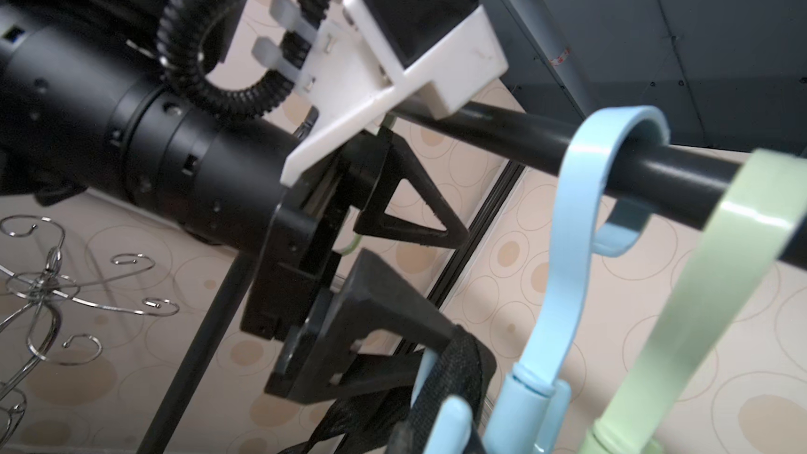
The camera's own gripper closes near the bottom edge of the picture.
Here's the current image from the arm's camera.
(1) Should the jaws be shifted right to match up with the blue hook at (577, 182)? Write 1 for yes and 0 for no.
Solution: 1
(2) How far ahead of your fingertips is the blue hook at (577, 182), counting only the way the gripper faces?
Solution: 0.7 centimetres.
